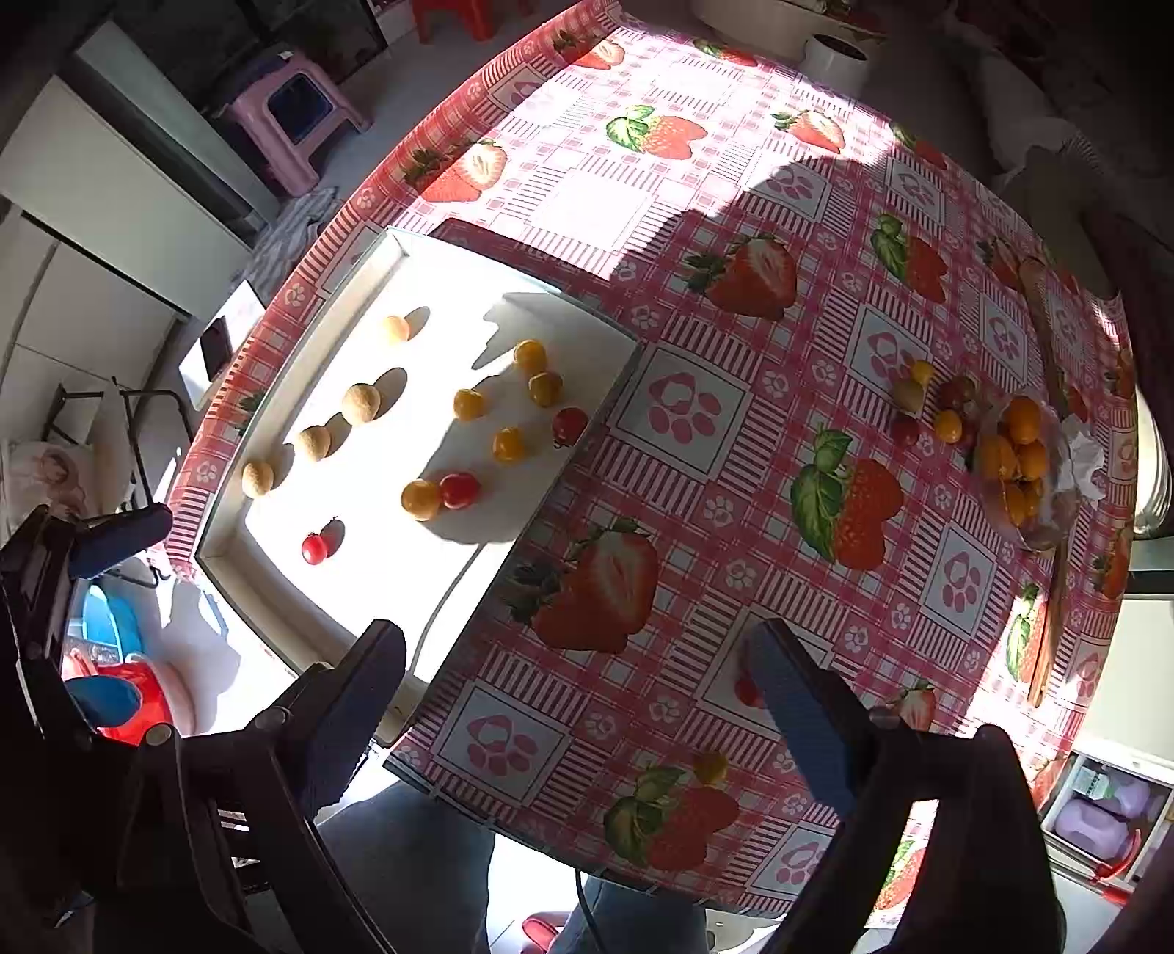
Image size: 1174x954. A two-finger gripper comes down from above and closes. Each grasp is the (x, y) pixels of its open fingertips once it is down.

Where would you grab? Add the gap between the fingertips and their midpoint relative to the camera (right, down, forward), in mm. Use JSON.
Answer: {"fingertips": [[351, 442], [388, 379]], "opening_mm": 49, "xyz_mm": [-139, -61, 278]}

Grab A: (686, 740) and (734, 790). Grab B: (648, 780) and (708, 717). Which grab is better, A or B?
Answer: A

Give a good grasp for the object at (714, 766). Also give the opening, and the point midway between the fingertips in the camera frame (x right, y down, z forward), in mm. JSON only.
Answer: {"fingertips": [[696, 751], [727, 779]], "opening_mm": 32, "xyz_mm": [86, 167, 240]}

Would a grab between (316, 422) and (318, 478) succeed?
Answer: Yes

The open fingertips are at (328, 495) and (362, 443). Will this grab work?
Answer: No

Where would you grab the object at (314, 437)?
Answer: [[312, 478], [335, 415]]

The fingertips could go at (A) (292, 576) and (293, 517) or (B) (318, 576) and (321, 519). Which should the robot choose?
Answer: B

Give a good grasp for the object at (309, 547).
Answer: [[321, 517], [321, 578]]

